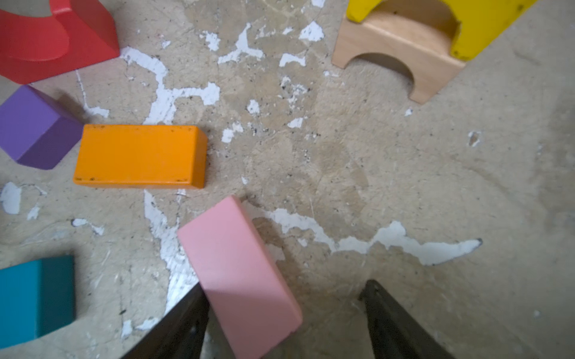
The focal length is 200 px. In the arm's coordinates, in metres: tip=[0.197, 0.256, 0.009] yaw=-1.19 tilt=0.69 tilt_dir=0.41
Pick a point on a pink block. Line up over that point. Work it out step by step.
Pink block: at (240, 273)
Going straight down, the gripper lands at: (284, 293)
Gap right in the picture ≈ -0.018 m
Gap up in the picture ≈ 0.011 m
Picture right, in the arm's axes = (cos(yaw), sin(yaw)) = (cos(-1.19), sin(-1.19)) = (0.372, -0.928)
Picture up, in the arm's axes = (-sin(yaw), cos(yaw)) = (0.928, 0.372)
Move = gap right · picture right + gap up · picture up = -0.018 · (0.372, -0.928) + 0.011 · (0.928, 0.372) = (0.004, 0.021) m
Goal = tip + move = (0.197, 0.256) + (0.004, 0.021) = (0.201, 0.277) m
Length of the move = √(0.004² + 0.021²) = 0.021 m
Already lined up (within 0.02 m)? 0.021 ≥ 0.02, so no
